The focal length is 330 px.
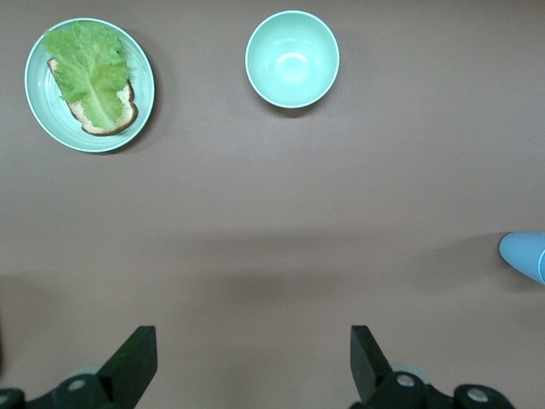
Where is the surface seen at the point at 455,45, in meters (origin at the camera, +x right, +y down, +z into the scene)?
(0.284, -0.257, 0.516)

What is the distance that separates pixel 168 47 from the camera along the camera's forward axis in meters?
0.52

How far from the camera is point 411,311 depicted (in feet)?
1.88

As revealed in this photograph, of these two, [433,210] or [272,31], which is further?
[433,210]

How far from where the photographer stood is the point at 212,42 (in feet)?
1.70

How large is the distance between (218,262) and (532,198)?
1.770 ft

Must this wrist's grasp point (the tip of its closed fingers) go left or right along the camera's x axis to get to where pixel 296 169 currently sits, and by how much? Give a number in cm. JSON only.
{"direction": "right", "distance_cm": 4.6}

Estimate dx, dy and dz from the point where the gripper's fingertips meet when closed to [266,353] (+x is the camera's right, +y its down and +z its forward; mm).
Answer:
(-6, 196, 421)

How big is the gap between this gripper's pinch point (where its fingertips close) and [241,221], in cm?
39.5

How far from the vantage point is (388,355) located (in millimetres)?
585

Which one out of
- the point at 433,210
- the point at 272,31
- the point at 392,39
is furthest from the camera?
the point at 433,210

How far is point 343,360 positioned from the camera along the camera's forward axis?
0.59 metres

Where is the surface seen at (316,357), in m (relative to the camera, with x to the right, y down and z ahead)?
(0.073, 0.266, 0.586)

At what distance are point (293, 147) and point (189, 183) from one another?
181mm

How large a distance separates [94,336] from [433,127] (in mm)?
684

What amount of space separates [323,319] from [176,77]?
474 millimetres

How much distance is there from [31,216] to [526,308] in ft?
2.85

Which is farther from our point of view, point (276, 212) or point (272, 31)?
point (276, 212)

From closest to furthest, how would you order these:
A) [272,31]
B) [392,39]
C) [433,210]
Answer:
1. [272,31]
2. [392,39]
3. [433,210]

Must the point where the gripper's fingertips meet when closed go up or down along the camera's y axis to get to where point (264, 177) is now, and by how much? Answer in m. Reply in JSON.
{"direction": "up", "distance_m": 0.113}

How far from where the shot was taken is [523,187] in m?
0.55

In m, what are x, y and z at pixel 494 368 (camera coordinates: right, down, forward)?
(0.393, 0.288, 0.587)

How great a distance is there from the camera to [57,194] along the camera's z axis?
55.1 cm

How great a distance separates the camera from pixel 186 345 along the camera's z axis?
1.919 ft

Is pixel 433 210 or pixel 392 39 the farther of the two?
pixel 433 210

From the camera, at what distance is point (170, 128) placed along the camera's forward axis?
1.758 ft

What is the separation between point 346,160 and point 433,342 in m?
0.36
